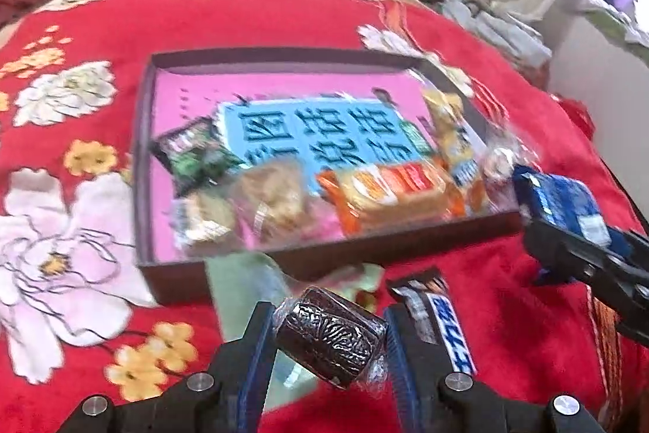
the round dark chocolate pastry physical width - 0.036 meters
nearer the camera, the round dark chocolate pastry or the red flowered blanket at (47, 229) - the round dark chocolate pastry
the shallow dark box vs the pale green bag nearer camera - the pale green bag
